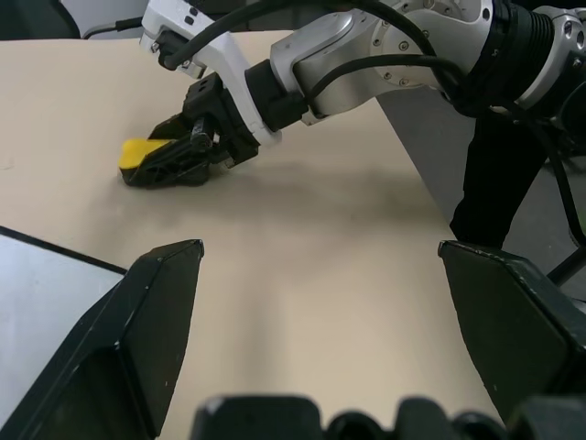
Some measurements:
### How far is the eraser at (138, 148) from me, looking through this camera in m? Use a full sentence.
Looking through the camera, the eraser at (138, 148) is about 0.297 m away.

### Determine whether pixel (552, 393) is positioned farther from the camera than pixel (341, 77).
no

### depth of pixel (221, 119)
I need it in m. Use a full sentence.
From the viewpoint of this photo, pixel (221, 119) is 0.267 m away.

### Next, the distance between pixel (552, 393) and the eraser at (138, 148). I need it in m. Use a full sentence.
The vector from pixel (552, 393) to the eraser at (138, 148) has a length of 0.306 m.

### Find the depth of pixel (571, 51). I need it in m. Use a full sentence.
Pixel (571, 51) appears at a camera distance of 0.220 m.

